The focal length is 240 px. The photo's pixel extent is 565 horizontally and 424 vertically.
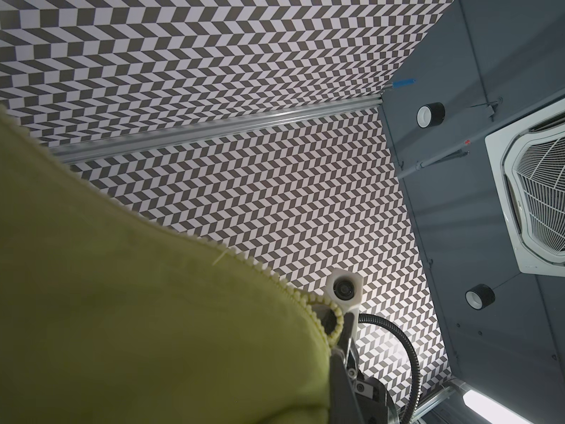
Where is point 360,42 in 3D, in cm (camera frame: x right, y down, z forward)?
(18.2, -35.9, 54.4)

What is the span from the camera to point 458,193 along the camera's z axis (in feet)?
5.745

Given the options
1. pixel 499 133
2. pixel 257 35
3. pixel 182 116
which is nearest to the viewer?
pixel 257 35

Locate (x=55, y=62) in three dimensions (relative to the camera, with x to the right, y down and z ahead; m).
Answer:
(-0.323, -0.201, 0.420)

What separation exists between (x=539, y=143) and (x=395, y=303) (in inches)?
41.97

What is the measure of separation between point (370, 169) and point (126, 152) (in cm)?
69.0

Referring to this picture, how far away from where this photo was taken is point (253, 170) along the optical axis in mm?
719

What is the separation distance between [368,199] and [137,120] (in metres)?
0.649

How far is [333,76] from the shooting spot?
645 millimetres

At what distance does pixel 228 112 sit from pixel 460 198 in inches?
75.12

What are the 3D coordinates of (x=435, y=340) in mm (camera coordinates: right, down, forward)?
(542, 423, 742)

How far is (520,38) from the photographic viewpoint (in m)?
1.377

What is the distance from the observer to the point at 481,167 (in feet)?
5.115

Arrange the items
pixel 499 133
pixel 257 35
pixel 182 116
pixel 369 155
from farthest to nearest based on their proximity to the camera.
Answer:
pixel 499 133 → pixel 369 155 → pixel 182 116 → pixel 257 35

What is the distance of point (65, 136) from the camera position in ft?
1.920

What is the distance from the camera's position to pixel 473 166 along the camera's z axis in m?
1.615

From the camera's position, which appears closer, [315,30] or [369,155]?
[315,30]

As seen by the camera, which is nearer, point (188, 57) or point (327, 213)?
point (188, 57)

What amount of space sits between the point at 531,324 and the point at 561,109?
132.7 centimetres

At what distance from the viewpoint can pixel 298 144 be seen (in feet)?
2.453

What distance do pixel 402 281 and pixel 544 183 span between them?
0.934 metres

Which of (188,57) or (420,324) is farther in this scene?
(420,324)

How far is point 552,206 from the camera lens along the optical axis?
0.933m
